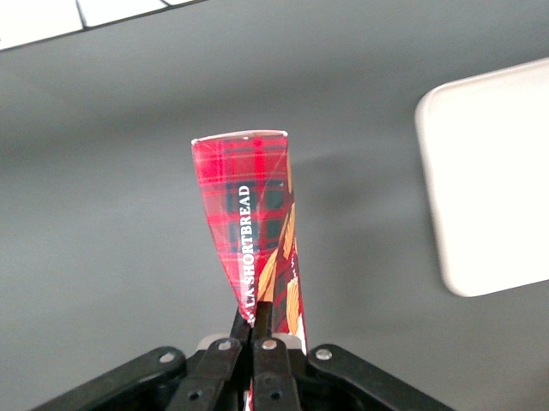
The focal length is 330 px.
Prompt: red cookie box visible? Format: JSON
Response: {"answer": true}

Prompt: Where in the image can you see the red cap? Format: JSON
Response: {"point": null}

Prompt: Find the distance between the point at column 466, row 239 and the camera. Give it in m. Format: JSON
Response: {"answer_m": 0.417}

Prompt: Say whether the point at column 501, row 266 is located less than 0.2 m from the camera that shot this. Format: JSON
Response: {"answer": false}

